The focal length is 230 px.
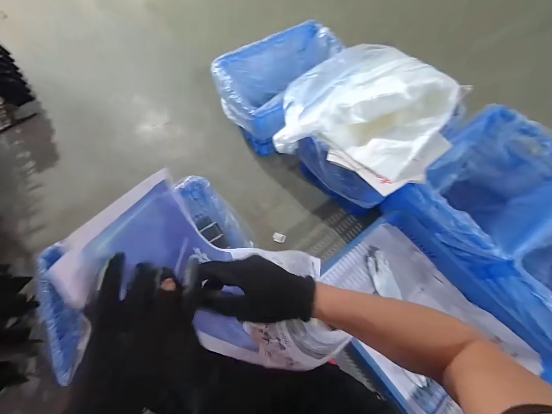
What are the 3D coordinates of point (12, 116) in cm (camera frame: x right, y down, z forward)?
(-135.4, -46.5, 120.4)

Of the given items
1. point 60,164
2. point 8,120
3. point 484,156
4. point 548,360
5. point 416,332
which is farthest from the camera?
point 8,120

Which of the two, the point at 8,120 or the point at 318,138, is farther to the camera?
the point at 8,120

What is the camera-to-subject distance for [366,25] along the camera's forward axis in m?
1.525

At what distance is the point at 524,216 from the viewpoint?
85.7 centimetres

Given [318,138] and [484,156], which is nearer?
[318,138]

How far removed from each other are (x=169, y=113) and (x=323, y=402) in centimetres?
127.0

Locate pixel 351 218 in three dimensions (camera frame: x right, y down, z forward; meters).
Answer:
(0.301, 0.047, 0.940)

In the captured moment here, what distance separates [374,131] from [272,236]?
521 mm

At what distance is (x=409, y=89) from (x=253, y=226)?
0.685 m

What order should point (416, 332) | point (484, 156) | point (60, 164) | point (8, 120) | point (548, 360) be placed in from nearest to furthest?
point (416, 332) < point (548, 360) < point (484, 156) < point (60, 164) < point (8, 120)

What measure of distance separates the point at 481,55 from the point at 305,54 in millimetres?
761

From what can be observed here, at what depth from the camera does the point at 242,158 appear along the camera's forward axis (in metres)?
1.040

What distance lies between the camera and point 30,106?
1202 millimetres

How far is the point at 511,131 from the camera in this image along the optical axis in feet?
2.722

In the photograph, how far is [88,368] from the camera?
0.634 feet

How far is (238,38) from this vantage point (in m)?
1.637

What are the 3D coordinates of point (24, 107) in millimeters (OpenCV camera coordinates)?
(-1271, -501, 1186)

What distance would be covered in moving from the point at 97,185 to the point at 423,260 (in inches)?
54.38

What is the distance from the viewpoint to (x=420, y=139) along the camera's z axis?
2.138 ft

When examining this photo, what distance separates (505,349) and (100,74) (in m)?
1.879

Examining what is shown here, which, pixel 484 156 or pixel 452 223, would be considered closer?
pixel 452 223

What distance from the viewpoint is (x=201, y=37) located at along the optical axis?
156.9 centimetres
